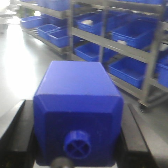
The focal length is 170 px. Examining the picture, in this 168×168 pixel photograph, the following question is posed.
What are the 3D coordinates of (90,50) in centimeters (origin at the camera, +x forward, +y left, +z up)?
(258.0, -9.1, 50.5)

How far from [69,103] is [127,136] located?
0.103 ft

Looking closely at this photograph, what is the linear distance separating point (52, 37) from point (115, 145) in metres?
2.719

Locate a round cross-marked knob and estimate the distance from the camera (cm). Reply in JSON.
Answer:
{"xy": [76, 146], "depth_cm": 8.2}

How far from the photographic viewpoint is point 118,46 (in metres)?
1.843

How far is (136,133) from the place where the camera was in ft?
0.285

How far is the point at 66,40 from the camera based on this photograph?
2.620 m

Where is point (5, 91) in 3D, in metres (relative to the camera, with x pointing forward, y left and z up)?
(1.956, 0.911, -0.088)

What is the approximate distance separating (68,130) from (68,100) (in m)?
0.014

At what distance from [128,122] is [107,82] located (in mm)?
24

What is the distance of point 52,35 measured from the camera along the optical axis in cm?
267.9

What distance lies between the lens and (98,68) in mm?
116

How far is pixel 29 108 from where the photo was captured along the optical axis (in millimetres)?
99

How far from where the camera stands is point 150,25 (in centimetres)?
191.5

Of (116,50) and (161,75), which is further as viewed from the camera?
(116,50)

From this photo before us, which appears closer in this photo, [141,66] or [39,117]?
[39,117]

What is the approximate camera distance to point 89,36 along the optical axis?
2.173 metres

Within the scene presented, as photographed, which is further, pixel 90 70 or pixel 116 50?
pixel 116 50
